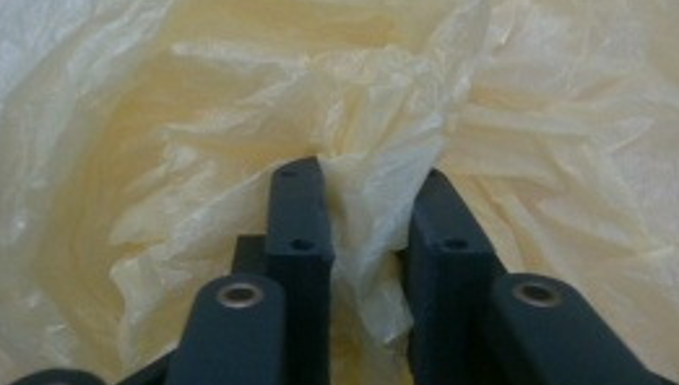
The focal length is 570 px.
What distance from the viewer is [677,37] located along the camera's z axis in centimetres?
19.5

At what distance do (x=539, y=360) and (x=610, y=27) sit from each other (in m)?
0.172

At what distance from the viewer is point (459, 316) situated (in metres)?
0.081

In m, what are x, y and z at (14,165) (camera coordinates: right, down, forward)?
(-0.058, -0.005, 0.096)

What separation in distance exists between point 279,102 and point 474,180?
0.078 metres

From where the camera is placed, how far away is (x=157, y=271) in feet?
0.334

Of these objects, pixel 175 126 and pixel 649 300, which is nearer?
pixel 175 126

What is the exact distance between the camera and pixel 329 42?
0.129 m

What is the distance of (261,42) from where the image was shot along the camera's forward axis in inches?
4.99

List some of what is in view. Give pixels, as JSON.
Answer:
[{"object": "crumpled yellow plastic bag", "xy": [264, 58]}]

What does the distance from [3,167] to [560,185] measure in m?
0.146

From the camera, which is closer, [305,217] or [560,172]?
[305,217]

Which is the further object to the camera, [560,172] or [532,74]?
[532,74]

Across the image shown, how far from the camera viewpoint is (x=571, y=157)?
0.172 meters

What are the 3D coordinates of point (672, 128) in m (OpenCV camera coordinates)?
(0.102, -0.020, 0.182)

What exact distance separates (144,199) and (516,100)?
0.127m

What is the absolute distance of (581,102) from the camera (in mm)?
189

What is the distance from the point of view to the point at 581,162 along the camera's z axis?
171 mm
